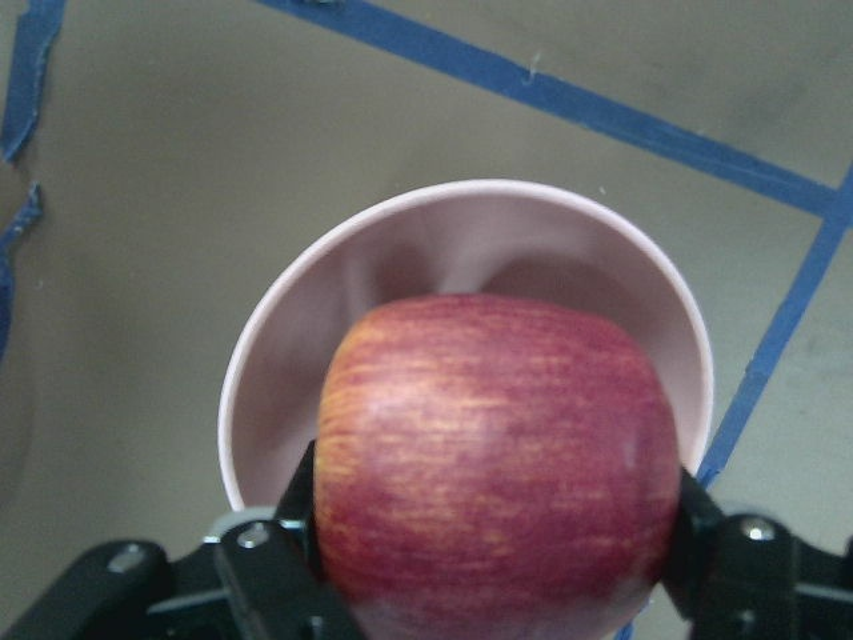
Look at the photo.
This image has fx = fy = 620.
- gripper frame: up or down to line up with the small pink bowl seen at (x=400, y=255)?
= up
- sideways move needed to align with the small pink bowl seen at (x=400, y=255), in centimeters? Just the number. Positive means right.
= -2.1
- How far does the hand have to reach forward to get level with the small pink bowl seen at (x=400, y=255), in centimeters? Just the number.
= 1.5
